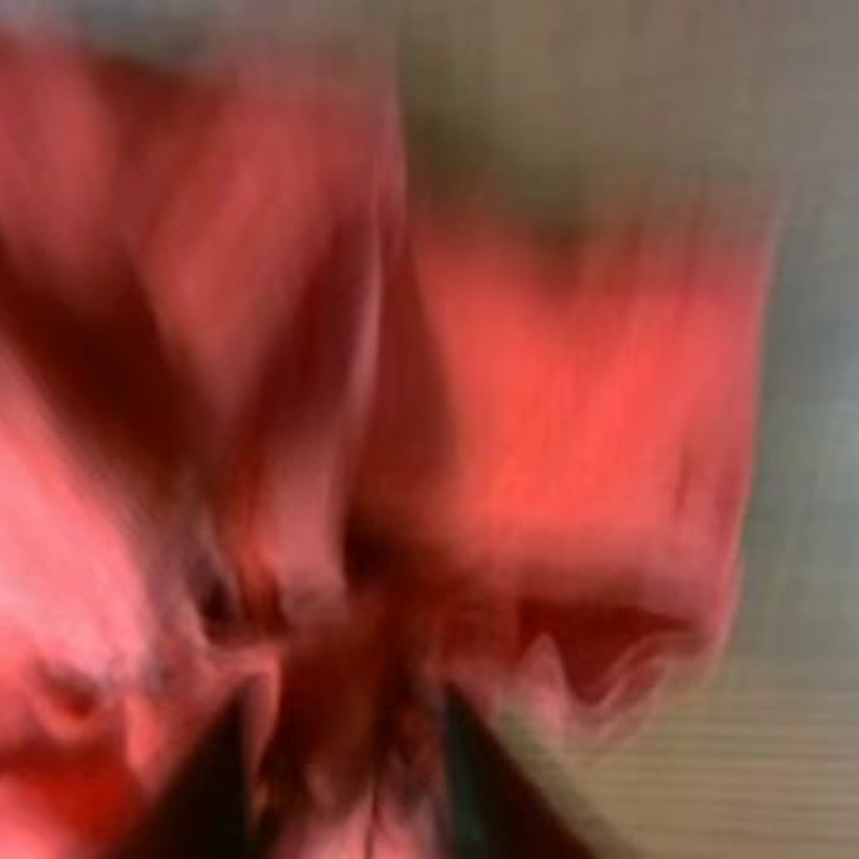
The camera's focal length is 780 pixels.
Query: From where the fingers are now, what move reaches the red cloth near <60, 354>? Give all three directions.
Result: 4.3 centimetres to the left, 3.5 centimetres up and 3.1 centimetres forward
